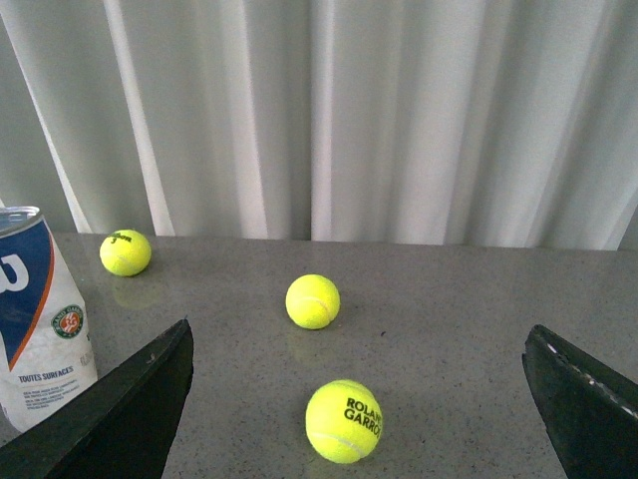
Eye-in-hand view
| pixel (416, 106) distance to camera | 598 millimeters |
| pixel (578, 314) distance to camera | 545 millimeters |
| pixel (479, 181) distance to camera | 682 millimeters |
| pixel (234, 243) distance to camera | 709 millimeters |
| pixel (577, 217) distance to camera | 708 millimeters |
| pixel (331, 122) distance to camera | 593 millimeters |
